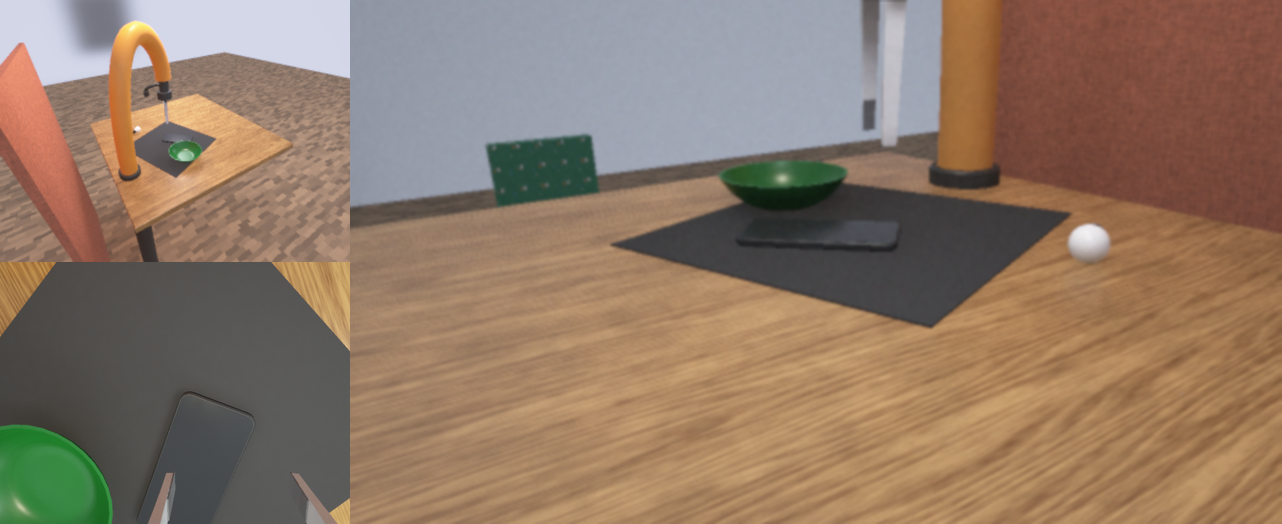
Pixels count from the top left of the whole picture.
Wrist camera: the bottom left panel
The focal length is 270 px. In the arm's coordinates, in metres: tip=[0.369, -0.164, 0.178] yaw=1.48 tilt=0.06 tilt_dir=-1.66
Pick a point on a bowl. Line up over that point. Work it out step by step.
Bowl: at (38, 498)
Going straight down, the gripper lands at: (227, 429)
Offset right in the picture ≈ -0.192 m
Offset up in the picture ≈ -0.080 m
Picture right, in the arm's axes = (cos(yaw), sin(yaw)) = (cos(1.48), sin(1.48)) = (0.091, 0.996)
Picture up, in the arm's axes = (-sin(yaw), cos(yaw)) = (-0.996, 0.091)
Move = offset right × picture right + offset up × picture up = -0.192 × (0.091, 0.996) + (-0.080) × (-0.996, 0.091) = (0.062, -0.199) m
New position = tip + move = (0.369, -0.164) + (0.062, -0.199) = (0.431, -0.363) m
Distance to move = √(0.062² + (-0.199)²) = 0.208 m
Lined up before the move (within 0.02 m)? 0.208 ≥ 0.02, so no
